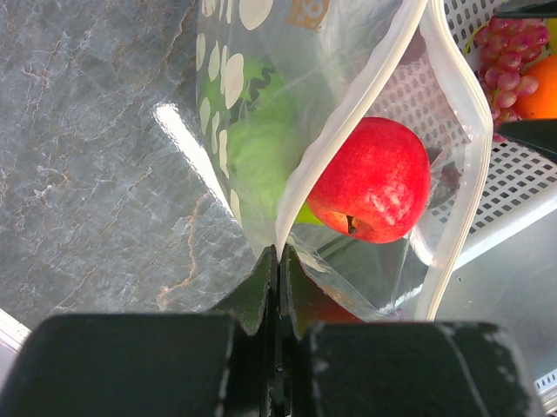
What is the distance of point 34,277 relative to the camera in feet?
1.20

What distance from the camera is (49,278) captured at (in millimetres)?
369

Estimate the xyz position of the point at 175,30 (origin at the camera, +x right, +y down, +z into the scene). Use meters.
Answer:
(-0.098, -0.162, 0.305)

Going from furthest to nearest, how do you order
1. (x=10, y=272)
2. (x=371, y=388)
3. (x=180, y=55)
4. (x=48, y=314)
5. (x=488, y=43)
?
(x=48, y=314) → (x=10, y=272) → (x=488, y=43) → (x=180, y=55) → (x=371, y=388)

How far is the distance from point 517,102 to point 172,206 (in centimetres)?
37.6

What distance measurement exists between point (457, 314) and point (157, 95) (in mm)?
502

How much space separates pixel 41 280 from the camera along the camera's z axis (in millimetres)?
368

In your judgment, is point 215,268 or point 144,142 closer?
point 144,142

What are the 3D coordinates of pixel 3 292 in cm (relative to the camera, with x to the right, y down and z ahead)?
(-30.4, 8.9, 36.5)

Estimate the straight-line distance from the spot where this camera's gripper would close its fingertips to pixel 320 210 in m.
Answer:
0.09

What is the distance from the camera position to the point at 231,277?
413 mm

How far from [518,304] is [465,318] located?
9.2cm

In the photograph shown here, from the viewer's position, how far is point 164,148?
1.123 ft

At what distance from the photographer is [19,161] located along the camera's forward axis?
321mm

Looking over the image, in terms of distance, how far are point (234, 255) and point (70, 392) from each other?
378mm

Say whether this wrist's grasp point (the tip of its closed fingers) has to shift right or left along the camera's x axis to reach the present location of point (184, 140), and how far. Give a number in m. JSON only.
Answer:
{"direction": "left", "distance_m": 0.099}

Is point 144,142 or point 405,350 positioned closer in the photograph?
point 405,350

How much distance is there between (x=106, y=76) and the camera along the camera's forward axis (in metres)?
0.31

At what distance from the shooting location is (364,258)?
43.9 centimetres

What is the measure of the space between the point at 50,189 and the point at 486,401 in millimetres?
397

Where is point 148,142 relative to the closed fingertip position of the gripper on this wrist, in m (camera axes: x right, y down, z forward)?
(-0.132, -0.085, 0.188)

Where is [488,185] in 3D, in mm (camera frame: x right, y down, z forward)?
(221, -27, 364)

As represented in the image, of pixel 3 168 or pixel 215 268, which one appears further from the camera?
pixel 215 268

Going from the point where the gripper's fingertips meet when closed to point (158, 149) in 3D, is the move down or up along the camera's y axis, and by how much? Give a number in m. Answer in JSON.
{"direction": "up", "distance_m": 0.079}

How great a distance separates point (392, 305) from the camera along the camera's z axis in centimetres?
47.7

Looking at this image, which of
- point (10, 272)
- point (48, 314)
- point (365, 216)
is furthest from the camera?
point (48, 314)
